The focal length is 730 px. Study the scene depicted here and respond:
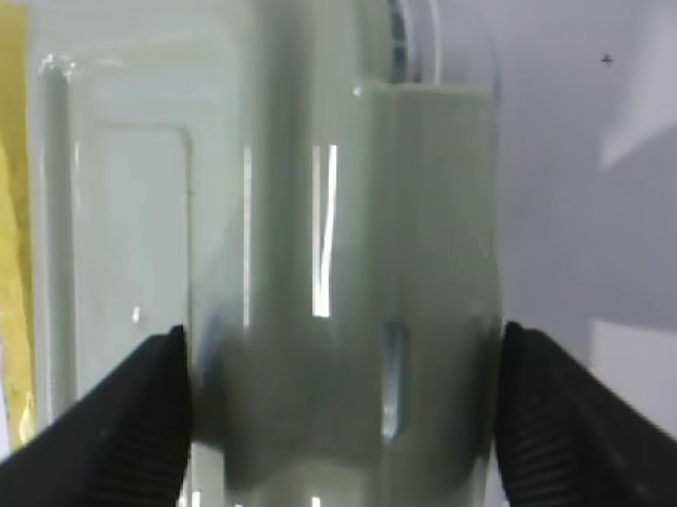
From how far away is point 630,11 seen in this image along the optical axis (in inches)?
5.05

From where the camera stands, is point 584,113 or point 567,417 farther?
point 584,113

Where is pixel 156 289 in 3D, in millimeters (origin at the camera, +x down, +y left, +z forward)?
(6, 32, 131)

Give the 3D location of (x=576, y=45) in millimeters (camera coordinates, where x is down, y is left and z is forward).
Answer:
(-39, -45, 136)

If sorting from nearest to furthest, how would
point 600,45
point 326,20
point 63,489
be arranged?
1. point 63,489
2. point 326,20
3. point 600,45

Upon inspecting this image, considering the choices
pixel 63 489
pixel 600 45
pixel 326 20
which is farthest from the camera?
pixel 600 45

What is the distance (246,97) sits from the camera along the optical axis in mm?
104

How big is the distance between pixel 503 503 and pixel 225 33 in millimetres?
116

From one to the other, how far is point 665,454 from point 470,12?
100 mm

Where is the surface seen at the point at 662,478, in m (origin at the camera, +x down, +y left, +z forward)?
(0.023, -0.034, 0.077)

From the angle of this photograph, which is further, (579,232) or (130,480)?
(579,232)

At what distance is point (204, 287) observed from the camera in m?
0.117

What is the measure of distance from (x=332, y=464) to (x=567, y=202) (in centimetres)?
7.0

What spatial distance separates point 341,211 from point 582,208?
0.061 m

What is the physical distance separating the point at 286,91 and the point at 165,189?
3.4 centimetres

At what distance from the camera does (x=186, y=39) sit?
11.4 centimetres

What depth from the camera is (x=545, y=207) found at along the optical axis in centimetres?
14.4

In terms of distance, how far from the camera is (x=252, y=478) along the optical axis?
4.36 inches

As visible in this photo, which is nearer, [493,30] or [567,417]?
[567,417]

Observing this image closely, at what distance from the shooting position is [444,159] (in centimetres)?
10.2

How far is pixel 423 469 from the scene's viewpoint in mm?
107

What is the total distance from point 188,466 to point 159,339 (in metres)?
0.023

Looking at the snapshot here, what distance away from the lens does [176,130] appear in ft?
0.394
